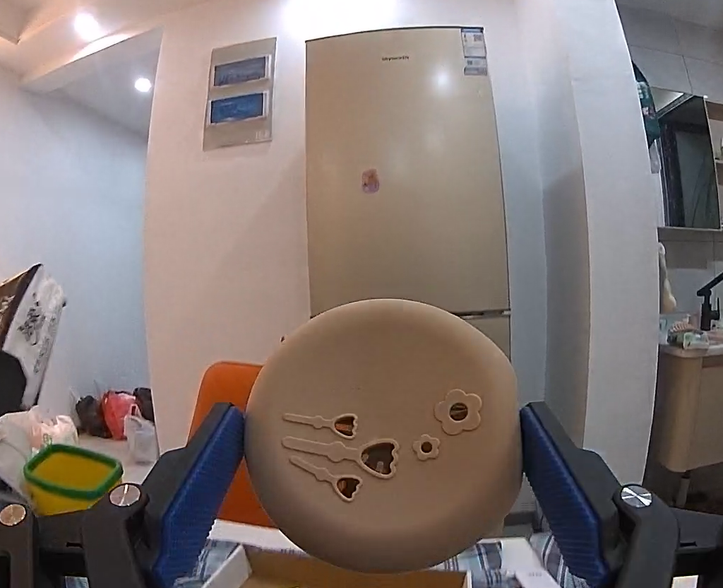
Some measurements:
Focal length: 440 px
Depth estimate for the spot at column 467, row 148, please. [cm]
106.4cm

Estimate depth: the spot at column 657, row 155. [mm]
1254mm

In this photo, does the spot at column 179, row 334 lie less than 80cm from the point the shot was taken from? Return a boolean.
False

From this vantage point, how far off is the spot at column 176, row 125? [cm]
173.8cm

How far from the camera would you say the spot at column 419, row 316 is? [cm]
12.3cm

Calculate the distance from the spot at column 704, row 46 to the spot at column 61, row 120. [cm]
399.3cm

